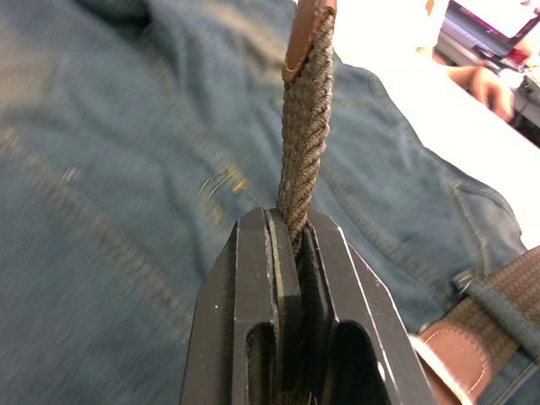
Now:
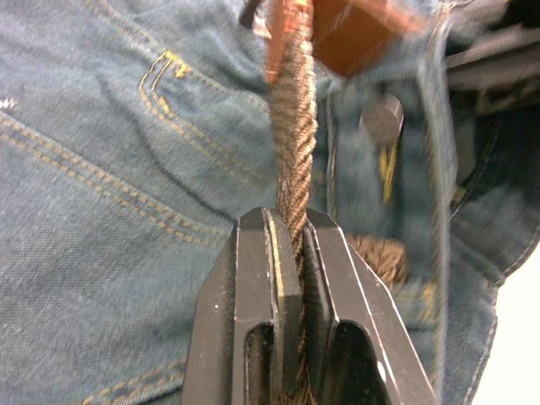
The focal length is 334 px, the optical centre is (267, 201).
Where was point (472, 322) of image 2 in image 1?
out of view
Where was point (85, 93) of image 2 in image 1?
[148, 184]
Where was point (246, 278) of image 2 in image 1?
on the gripper
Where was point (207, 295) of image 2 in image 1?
on the gripper
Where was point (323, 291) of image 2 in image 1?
on the gripper
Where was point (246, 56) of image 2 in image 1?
hidden
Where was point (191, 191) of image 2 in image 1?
hidden
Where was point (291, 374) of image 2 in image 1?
on the gripper
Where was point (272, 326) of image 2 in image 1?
on the gripper
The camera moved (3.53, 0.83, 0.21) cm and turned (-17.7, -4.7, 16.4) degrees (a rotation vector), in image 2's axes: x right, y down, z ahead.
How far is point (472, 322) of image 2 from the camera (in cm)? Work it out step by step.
In image 1: out of view, so can't triangulate
Depth by eye ≈ 13.5 cm
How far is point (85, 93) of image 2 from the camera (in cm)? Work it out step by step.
In image 1: (148, 184)
Lens distortion: small
Corrected for the turn = (148, 184) rotated by (17.7, 4.7, -16.4) degrees = (158, 111)
Parallax in x = 158 − 85 = 73 px
Pixels from centre = 158 − 267 = -109 px
Depth = (focal length × move right − pixels from centre × move ahead) / parallax = (334 × 3.53 − (-109) × 0.21) / 73 = (1179.02 − (-22.89)) / 73 = 1201.91 / 73 = 16.5 cm
